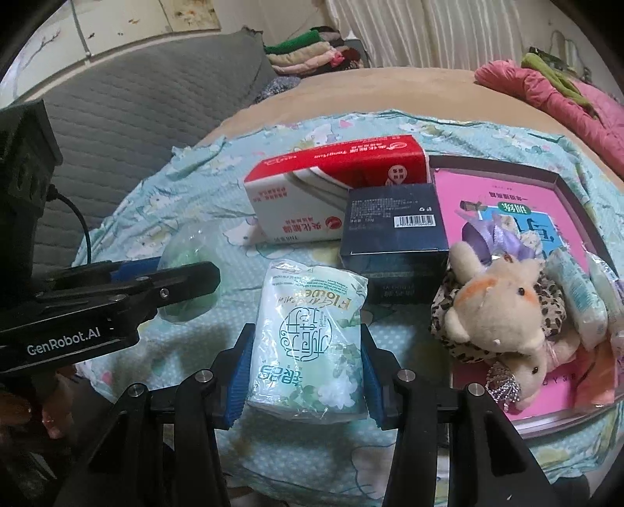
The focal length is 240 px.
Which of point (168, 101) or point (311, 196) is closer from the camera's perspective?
point (311, 196)

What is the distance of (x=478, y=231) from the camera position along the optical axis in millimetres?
123

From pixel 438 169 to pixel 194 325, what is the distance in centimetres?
33.9

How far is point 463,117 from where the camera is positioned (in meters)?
0.399

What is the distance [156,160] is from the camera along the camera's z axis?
638mm

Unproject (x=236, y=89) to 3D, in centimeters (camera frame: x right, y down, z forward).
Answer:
(-38.0, -94.7, 99.0)

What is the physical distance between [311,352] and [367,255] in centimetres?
8.0

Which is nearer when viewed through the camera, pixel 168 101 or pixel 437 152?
pixel 437 152

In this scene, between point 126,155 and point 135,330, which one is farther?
point 126,155

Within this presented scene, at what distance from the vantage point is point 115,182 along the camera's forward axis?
509 mm

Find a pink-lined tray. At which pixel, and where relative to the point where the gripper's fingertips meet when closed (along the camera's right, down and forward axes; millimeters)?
(503, 203), offset (233, -113, 81)

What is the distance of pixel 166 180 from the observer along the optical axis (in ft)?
1.625

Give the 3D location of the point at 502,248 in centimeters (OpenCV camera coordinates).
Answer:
(12.0, -1.1, 11.2)

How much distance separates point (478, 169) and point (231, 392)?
0.347m

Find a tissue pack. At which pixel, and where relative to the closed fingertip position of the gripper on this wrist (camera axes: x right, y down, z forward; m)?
(307, 339), offset (-0.001, -0.006, -0.029)

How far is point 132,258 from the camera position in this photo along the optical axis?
357mm

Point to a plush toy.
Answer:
[503, 304]

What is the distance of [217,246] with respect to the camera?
0.299 m

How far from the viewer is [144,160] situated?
0.597 meters
